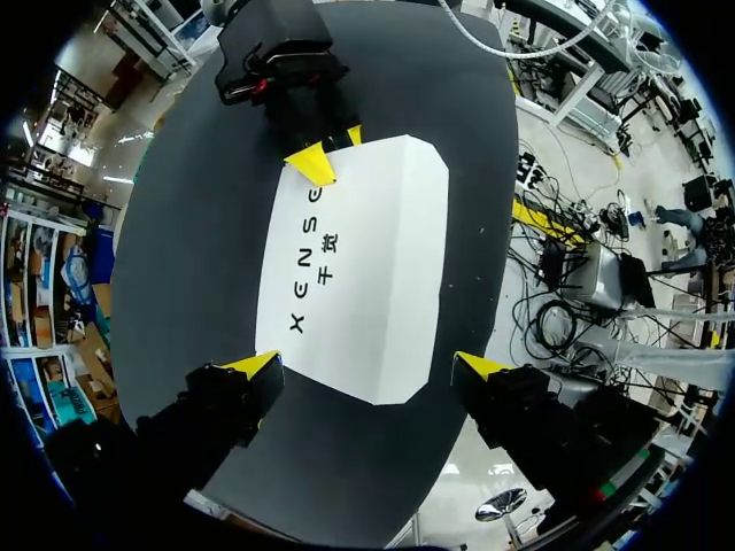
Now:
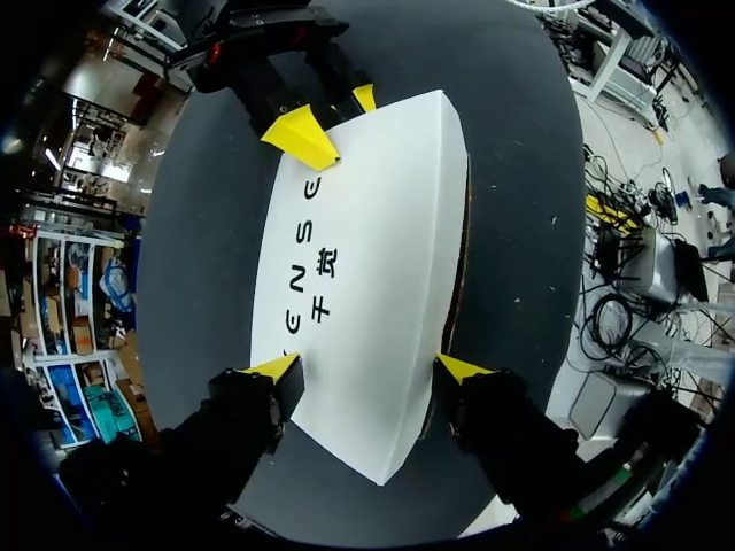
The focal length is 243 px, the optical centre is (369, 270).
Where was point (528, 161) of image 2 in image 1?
[471, 185]
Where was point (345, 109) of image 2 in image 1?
[339, 141]
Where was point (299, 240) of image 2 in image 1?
[305, 233]
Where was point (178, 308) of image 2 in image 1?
[163, 293]
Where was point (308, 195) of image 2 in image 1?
[312, 199]
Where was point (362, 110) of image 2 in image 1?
[351, 143]
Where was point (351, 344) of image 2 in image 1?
[345, 300]
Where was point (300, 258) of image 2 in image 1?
[306, 246]
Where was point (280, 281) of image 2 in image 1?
[287, 262]
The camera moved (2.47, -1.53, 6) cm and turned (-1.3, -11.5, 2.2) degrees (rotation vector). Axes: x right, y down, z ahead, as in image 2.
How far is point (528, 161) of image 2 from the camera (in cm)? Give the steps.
Same point in image 1: (471, 185)
Lens distortion: too large to triangulate
Depth by eye ≈ 15.1 cm
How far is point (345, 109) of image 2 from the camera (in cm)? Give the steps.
Same point in image 1: (339, 141)
Lens distortion: too large to triangulate
Depth by eye ≈ 13.2 cm
